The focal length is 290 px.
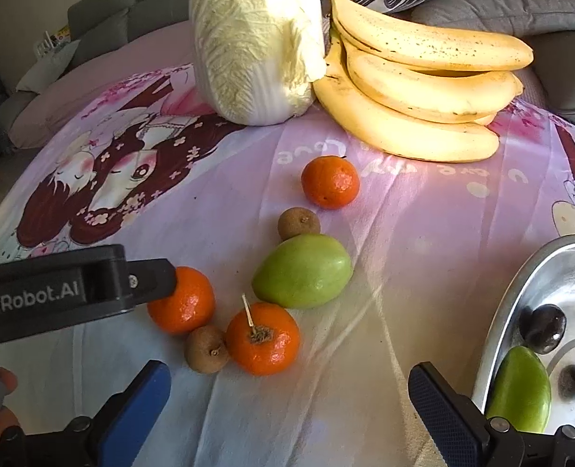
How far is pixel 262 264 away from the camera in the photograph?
0.155 m

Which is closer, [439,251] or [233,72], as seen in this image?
[439,251]

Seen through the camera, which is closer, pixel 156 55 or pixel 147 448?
pixel 147 448

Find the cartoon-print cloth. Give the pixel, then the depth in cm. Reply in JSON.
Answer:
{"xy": [400, 228], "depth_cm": 17.6}

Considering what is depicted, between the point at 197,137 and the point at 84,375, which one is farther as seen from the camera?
the point at 197,137

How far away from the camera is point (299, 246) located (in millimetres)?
149

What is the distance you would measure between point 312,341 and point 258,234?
0.257 ft

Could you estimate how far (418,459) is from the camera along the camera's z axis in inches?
3.84

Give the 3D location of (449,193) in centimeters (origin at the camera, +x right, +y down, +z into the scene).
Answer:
(11.6, -3.2, 18.5)

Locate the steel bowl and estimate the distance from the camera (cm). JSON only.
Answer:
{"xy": [521, 278], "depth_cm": 11.4}

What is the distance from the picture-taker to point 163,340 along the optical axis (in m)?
0.158

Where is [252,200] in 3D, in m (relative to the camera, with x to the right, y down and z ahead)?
(-0.025, -0.024, 0.208)

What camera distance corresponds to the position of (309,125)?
0.249 meters

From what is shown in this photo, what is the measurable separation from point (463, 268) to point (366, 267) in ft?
0.203

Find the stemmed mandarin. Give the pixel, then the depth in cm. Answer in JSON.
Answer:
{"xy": [262, 338], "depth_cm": 12.6}

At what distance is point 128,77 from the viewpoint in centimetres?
49.5

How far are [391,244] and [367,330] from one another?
0.188 feet

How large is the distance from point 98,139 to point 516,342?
1.564ft

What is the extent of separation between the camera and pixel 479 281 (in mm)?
145

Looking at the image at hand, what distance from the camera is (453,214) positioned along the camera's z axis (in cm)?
17.4
